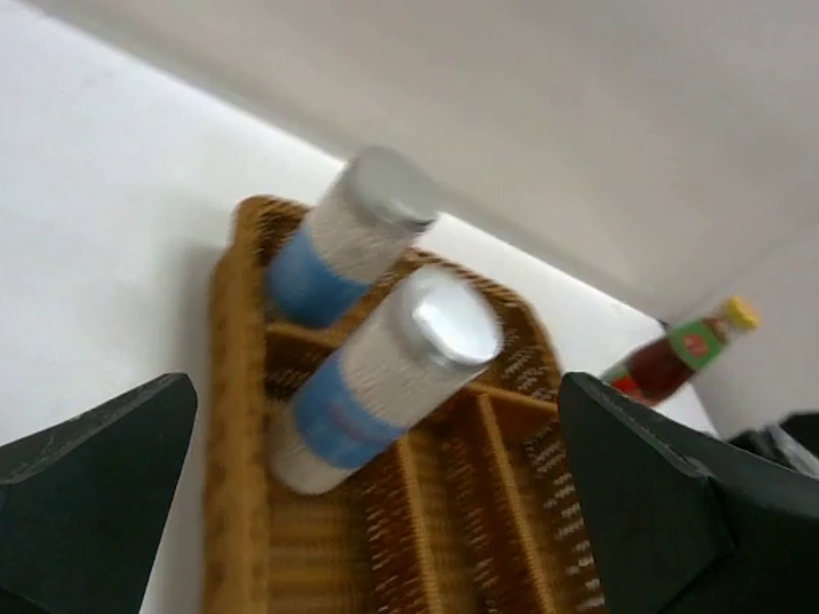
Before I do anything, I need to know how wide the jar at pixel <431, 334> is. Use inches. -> 2.1 inches.
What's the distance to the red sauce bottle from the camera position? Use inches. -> 21.5 inches.
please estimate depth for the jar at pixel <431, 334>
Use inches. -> 11.1 inches.
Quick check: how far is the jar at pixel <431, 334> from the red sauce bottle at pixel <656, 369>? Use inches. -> 13.5 inches.
